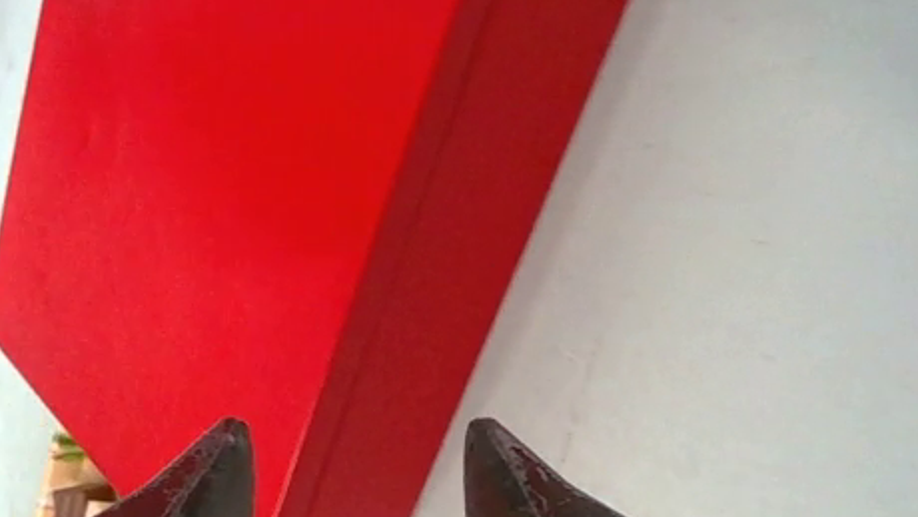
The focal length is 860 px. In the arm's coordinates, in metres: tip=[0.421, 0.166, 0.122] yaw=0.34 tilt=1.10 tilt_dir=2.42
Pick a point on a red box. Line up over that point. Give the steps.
Red box: at (330, 20)
Where the gripper would land: (654, 398)
Offset right in the picture ≈ -0.050 m
Offset up in the picture ≈ 0.096 m
Picture right, in the arm's axes = (cos(yaw), sin(yaw)) = (cos(0.34), sin(0.34)) = (0.943, 0.333)
Picture up, in the arm's axes = (-sin(yaw), cos(yaw)) = (-0.333, 0.943)
Move = offset right × picture right + offset up × picture up = -0.050 × (0.943, 0.333) + 0.096 × (-0.333, 0.943) = (-0.079, 0.074) m
Goal = tip + move = (0.421, 0.166) + (-0.079, 0.074) = (0.342, 0.240) m
Distance to move = √((-0.079)² + 0.074²) = 0.108 m
Lined up before the move (within 0.02 m)? 0.108 ≥ 0.02, so no
